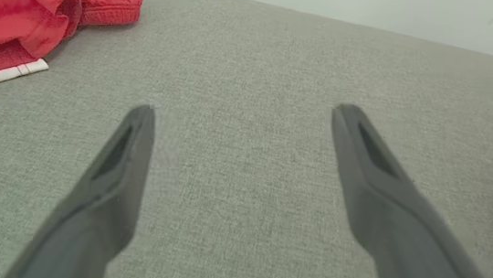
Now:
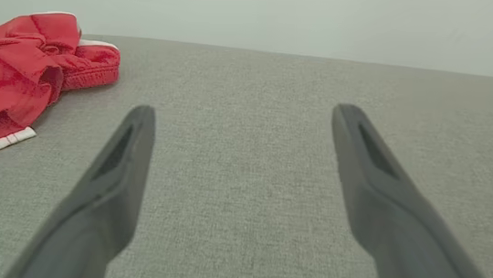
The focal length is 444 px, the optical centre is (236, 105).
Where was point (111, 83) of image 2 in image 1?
[132, 23]
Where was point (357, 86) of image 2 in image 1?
[389, 56]
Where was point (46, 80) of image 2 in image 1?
[63, 11]
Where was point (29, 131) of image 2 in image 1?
[42, 63]
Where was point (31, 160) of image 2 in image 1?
[42, 94]
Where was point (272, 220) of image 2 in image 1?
[294, 187]
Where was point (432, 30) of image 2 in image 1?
[471, 8]
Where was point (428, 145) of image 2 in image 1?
[464, 127]
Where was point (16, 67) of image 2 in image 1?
out of view
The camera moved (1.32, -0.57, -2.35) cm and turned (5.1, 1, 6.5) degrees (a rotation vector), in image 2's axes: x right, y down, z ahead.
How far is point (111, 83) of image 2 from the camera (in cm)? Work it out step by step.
In image 1: (132, 23)
Lens distortion: small
With the camera's turn undone = (132, 23) rotated by (-5.1, -1, -6.5) degrees = (119, 76)
Parallax in x = 119 - 111 = 8 px, too small to triangulate
Depth by eye: about 41.8 cm
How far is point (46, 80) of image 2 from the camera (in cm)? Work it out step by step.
In image 1: (63, 11)
Lens distortion: small
With the camera's turn undone = (63, 11) rotated by (-5.1, -1, -6.5) degrees = (49, 71)
Parallax in y = 71 - 80 = -9 px, too small to triangulate
Depth by eye: about 36.1 cm
